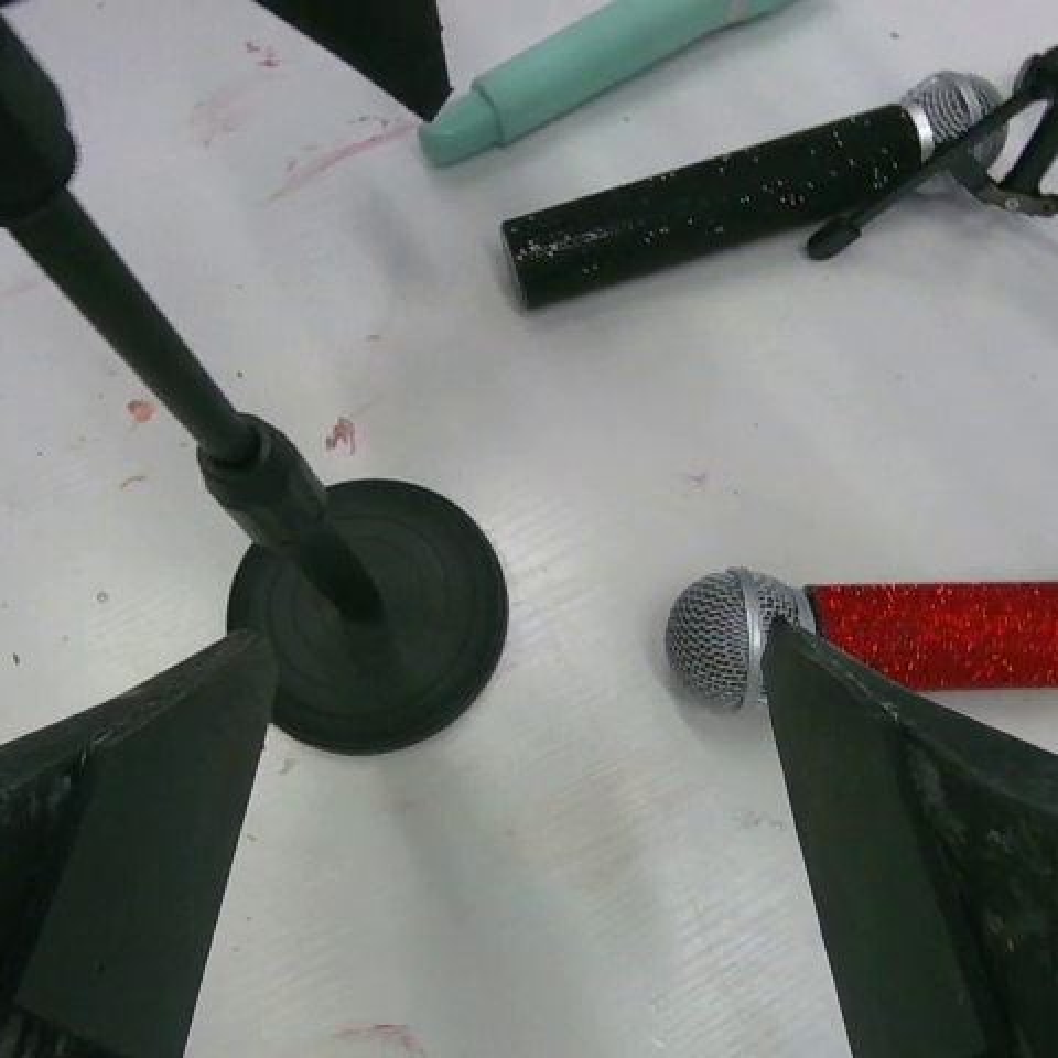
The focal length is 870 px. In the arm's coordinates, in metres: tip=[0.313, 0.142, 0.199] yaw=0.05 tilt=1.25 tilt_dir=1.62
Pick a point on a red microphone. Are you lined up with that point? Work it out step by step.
Red microphone: at (1023, 633)
Going straight down, the gripper lands at: (542, 773)
Gap right in the image ≈ 0.169 m
Gap up in the image ≈ 0.039 m
Image right, in the arm's axes = (cos(yaw), sin(yaw)) = (cos(0.05), sin(0.05)) = (0.999, 0.050)
Image up, in the arm's axes = (-sin(yaw), cos(yaw)) = (-0.050, 0.999)
Move = gap right × image right + gap up × image up = 0.169 × (0.999, 0.050) + 0.039 × (-0.050, 0.999) = (0.167, 0.047) m
New position = tip + move = (0.313, 0.142) + (0.167, 0.047) = (0.480, 0.189) m
Length of the move = √(0.167² + 0.047²) = 0.173 m
Lined up (within 0.02 m)? 0.173 ≥ 0.02, so no
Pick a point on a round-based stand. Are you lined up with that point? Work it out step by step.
Round-based stand: at (362, 688)
Going straight down, the gripper lands at: (542, 773)
Gap right in the image ≈ -0.068 m
Gap up in the image ≈ 0.030 m
Image right, in the arm's axes = (cos(yaw), sin(yaw)) = (cos(0.05), sin(0.05)) = (0.999, 0.050)
Image up, in the arm's axes = (-sin(yaw), cos(yaw)) = (-0.050, 0.999)
Move = gap right × image right + gap up × image up = -0.068 × (0.999, 0.050) + 0.030 × (-0.050, 0.999) = (-0.069, 0.027) m
New position = tip + move = (0.313, 0.142) + (-0.069, 0.027) = (0.244, 0.169) m
Length of the move = √((-0.069)² + 0.027²) = 0.074 m
Lined up (within 0.02 m)? 0.074 ≥ 0.02, so no
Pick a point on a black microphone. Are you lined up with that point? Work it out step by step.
Black microphone: at (638, 230)
Going straight down, the gripper lands at: (542, 773)
Gap right in the image ≈ 0.044 m
Gap up in the image ≈ 0.219 m
Image right, in the arm's axes = (cos(yaw), sin(yaw)) = (cos(0.05), sin(0.05)) = (0.999, 0.050)
Image up, in the arm's axes = (-sin(yaw), cos(yaw)) = (-0.050, 0.999)
Move = gap right × image right + gap up × image up = 0.044 × (0.999, 0.050) + 0.219 × (-0.050, 0.999) = (0.033, 0.221) m
New position = tip + move = (0.313, 0.142) + (0.033, 0.221) = (0.346, 0.363) m
Length of the move = √(0.033² + 0.221²) = 0.223 m
Lined up (within 0.02 m)? 0.223 ≥ 0.02, so no
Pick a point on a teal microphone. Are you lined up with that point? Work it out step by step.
Teal microphone: at (622, 38)
Going straight down, the gripper lands at: (542, 773)
Gap right in the image ≈ 0.043 m
Gap up in the image ≈ 0.336 m
Image right, in the arm's axes = (cos(yaw), sin(yaw)) = (cos(0.05), sin(0.05)) = (0.999, 0.050)
Image up, in the arm's axes = (-sin(yaw), cos(yaw)) = (-0.050, 0.999)
Move = gap right × image right + gap up × image up = 0.043 × (0.999, 0.050) + 0.336 × (-0.050, 0.999) = (0.026, 0.338) m
New position = tip + move = (0.313, 0.142) + (0.026, 0.338) = (0.339, 0.480) m
Length of the move = √(0.026² + 0.338²) = 0.339 m
Lined up (within 0.02 m)? 0.339 ≥ 0.02, so no
